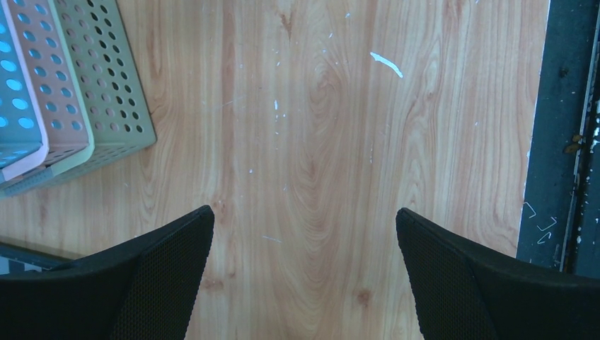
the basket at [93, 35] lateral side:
Left.
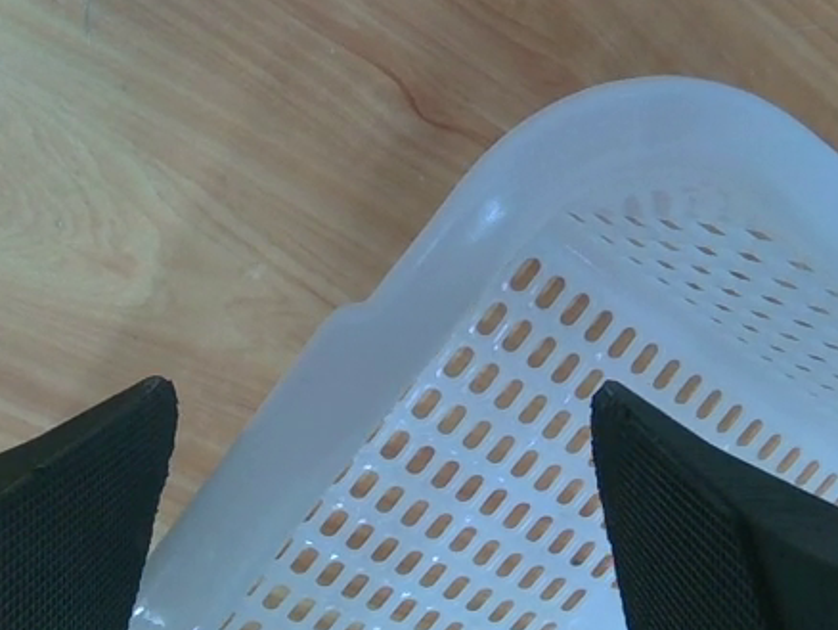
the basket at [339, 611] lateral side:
Left.
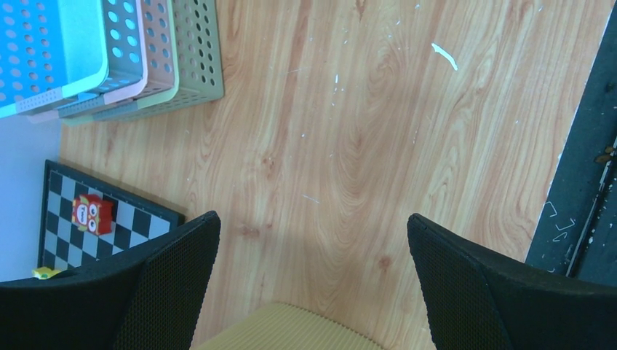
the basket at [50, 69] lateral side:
Left.
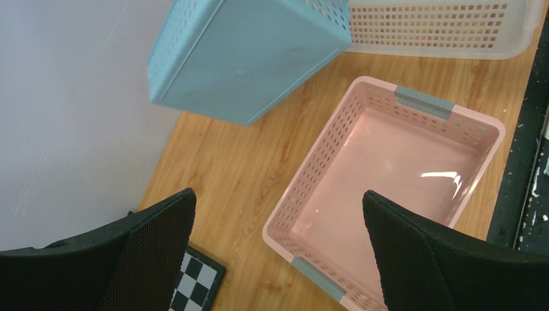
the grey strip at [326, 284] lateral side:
Right.
